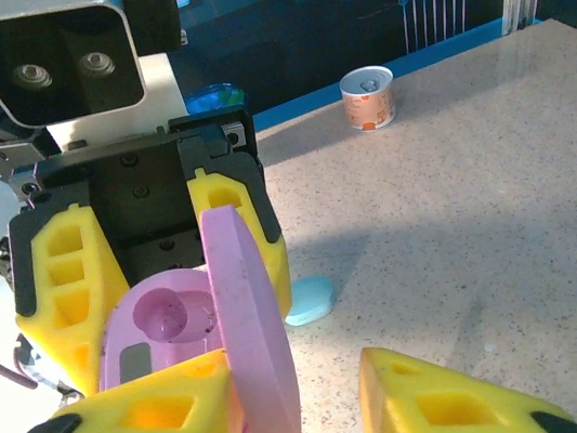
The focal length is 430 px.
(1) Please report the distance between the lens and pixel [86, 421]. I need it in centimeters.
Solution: ~6.3 centimeters
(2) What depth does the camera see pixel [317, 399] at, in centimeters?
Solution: ~37.0 centimeters
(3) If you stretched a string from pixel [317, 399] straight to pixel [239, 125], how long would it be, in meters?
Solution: ~0.278 meters
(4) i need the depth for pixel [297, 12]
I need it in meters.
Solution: ~0.659 meters
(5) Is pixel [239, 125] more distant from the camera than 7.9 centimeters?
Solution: yes
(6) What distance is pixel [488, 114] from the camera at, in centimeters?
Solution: ~57.0 centimeters
